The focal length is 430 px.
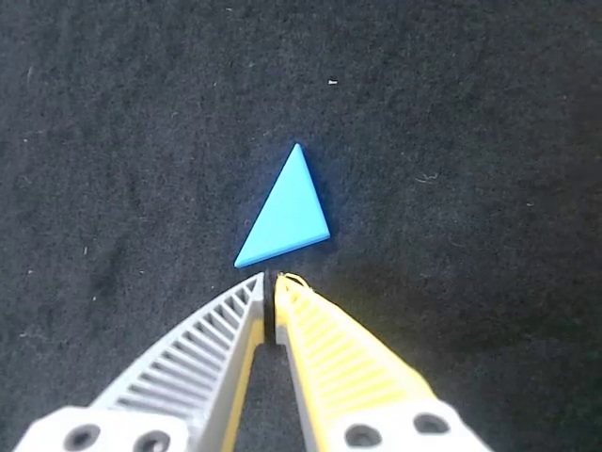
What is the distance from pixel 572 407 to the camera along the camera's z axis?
12.5cm

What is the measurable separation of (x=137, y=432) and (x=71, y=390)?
103 millimetres

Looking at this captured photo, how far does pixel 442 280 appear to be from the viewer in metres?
0.14

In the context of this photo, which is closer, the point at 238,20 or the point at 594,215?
the point at 594,215

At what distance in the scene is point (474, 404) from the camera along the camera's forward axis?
12.9cm

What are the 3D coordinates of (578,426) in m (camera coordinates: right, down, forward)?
(0.083, 0.060, 0.123)

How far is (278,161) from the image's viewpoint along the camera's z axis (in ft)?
0.50

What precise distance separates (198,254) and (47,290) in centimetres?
6.1

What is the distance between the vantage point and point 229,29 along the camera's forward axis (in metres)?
0.17

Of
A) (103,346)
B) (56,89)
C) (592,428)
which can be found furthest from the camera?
(56,89)

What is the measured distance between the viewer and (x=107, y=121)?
170 millimetres

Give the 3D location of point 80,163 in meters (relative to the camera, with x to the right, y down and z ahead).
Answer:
(-0.082, -0.022, 0.169)

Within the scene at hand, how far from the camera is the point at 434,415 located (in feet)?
0.24

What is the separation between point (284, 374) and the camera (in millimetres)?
140

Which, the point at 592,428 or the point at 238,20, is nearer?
the point at 592,428

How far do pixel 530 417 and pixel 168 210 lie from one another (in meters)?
0.14

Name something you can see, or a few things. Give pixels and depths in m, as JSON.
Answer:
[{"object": "light blue triangle", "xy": [287, 213], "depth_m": 0.140}]

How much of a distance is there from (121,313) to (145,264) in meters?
0.02
